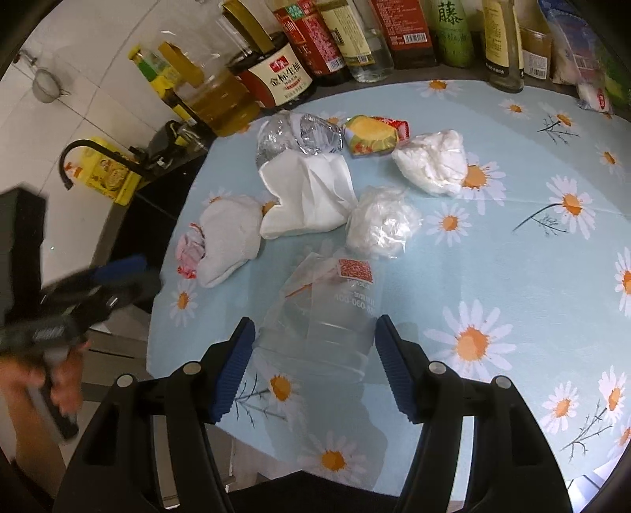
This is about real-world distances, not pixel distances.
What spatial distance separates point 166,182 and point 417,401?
0.650 metres

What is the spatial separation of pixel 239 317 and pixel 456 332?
18.8 cm

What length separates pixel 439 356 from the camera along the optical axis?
13.8 centimetres

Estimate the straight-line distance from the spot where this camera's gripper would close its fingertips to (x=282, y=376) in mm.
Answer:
83

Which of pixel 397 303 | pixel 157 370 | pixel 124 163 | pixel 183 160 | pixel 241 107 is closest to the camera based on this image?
pixel 397 303

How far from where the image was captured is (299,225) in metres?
0.193

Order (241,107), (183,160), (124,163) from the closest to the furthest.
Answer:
(241,107) < (183,160) < (124,163)

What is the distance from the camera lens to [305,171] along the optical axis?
0.565ft

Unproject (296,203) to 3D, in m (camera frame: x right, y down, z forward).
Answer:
(-0.013, -0.049, 0.197)

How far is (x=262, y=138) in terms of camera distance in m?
0.224

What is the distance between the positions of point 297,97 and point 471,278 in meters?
0.325

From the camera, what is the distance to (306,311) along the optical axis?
4.61 inches

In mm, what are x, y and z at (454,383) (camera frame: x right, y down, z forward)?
(48, 41, 64)

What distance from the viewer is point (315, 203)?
179mm

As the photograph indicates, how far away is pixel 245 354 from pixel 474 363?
142mm

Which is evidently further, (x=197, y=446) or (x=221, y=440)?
(x=221, y=440)

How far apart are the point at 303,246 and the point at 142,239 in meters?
0.646

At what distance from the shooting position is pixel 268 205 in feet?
0.841

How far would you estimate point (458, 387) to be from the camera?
0.203 feet

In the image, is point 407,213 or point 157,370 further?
point 157,370

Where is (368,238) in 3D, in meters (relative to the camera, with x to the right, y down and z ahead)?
(0.035, -0.015, 0.147)

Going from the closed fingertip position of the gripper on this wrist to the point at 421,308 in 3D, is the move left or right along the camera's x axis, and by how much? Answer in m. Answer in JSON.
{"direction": "right", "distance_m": 0.075}

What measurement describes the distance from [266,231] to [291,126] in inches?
4.10

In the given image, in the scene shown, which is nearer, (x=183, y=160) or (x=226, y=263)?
(x=226, y=263)

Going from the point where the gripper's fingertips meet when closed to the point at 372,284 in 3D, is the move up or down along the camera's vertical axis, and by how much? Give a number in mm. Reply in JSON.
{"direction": "up", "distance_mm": 24}

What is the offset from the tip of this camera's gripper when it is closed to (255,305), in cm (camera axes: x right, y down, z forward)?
(-5.5, 0.4, 9.0)

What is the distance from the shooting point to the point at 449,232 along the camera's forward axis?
0.162 m
